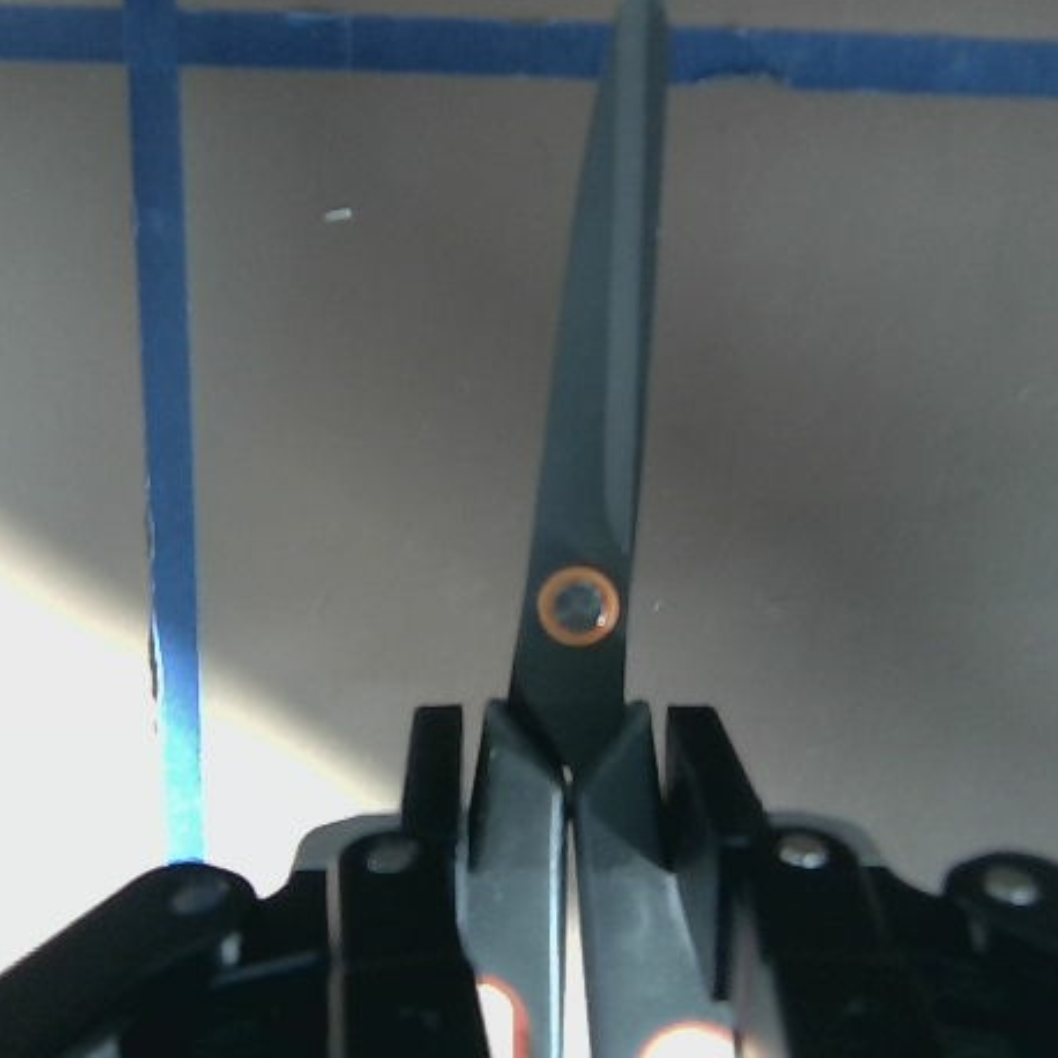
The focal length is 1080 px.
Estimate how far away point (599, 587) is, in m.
0.137
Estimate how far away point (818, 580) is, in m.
0.225
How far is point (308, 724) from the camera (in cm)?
23.7
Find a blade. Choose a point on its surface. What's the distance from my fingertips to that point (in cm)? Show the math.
Where the fingertips would meet: at (569, 762), depth ≈ 15.9 cm
Blade: at (569, 652), depth ≈ 13.8 cm
Forward = object depth − fingertip depth = 13.8 − 15.9 = -2.1 cm
Right of the fingertips ≈ -0.2 cm
Down from the fingertips ≈ -1.9 cm
Straight-line distance = √(forward² + right² + down²) = √((-2.1)² + (-0.2)² + (-1.9)²) = 2.8 cm
